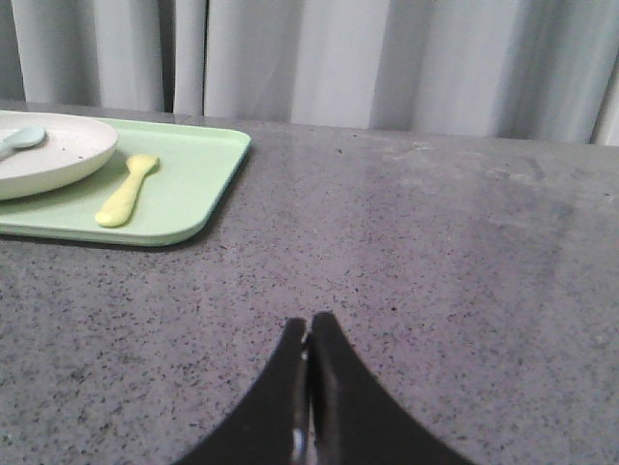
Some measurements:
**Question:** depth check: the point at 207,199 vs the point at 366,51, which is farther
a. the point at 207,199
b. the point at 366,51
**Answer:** b

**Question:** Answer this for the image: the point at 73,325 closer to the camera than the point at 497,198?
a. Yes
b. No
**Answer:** a

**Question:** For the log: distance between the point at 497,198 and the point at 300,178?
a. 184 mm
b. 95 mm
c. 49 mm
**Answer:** a

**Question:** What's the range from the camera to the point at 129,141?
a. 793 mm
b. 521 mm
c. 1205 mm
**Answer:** b

